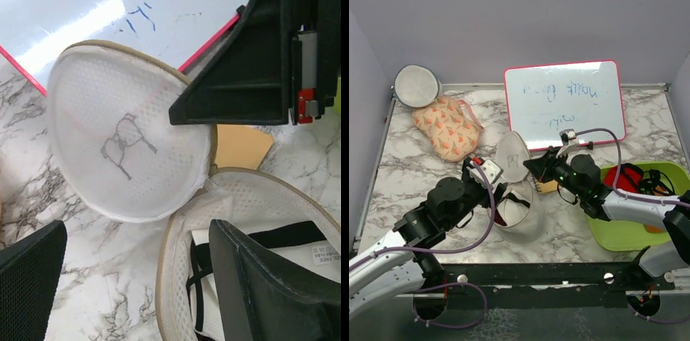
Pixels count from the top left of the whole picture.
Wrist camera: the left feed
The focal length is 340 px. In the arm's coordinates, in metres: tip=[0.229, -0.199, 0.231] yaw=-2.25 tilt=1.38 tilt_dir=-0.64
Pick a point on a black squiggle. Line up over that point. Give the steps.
Black squiggle: at (126, 143)
Where the gripper would land: (170, 283)
Offset right in the image ≈ -0.028 m
Offset up in the image ≈ 0.105 m
Image right, in the arm's axes = (cos(yaw), sin(yaw)) = (cos(-2.25), sin(-2.25)) = (-0.628, -0.778)
Image up, in the arm's axes = (-sin(yaw), cos(yaw)) = (0.778, -0.628)
Move = offset right × image right + offset up × image up = -0.028 × (-0.628, -0.778) + 0.105 × (0.778, -0.628) = (0.099, -0.044) m
Goal = tip + move = (0.229, -0.199) + (0.099, -0.044) = (0.328, -0.243) m
Length of the move = √(0.099² + (-0.044)²) = 0.108 m
Lined up already (within 0.02 m)? 0.108 ≥ 0.02, so no
